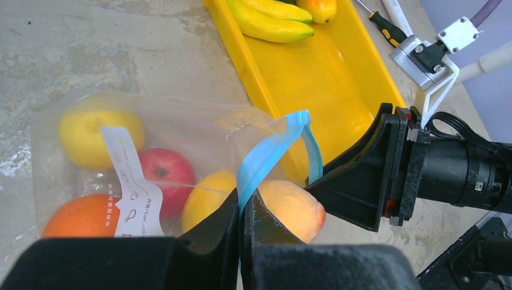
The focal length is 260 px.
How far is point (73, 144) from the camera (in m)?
0.252
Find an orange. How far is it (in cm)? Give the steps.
Location: (81, 217)
Endpoints: (51, 215), (119, 215)
Apparent span = 119 − 51 = 68 px
Actual span ≈ 6.1 cm
Distance from the camera = focal length × actual span ÷ apparent span = 260 × 6.1 ÷ 68 = 23.3 cm
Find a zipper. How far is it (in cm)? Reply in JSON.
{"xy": [272, 151], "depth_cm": 13.1}
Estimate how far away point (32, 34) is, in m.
0.302
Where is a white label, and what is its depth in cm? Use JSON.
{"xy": [130, 181], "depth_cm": 23.9}
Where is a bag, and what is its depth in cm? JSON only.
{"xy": [198, 130], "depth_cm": 35.3}
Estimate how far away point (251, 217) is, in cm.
9.5
